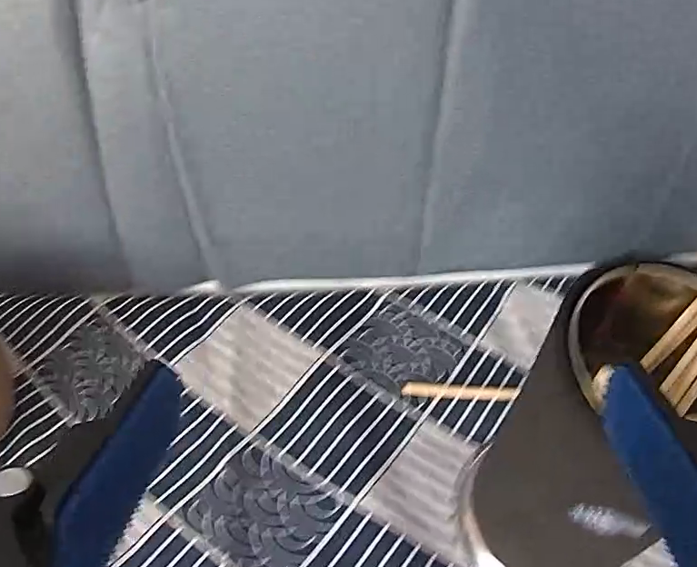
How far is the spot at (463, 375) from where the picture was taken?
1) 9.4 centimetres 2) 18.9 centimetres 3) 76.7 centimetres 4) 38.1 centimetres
4
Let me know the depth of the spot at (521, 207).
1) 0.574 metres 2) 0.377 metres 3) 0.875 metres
2
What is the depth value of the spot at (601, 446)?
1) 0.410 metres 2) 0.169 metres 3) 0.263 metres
2
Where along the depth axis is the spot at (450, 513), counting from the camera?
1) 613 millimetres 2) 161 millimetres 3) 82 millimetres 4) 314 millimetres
4
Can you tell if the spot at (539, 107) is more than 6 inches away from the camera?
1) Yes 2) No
1
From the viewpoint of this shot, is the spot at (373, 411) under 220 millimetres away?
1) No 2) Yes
1
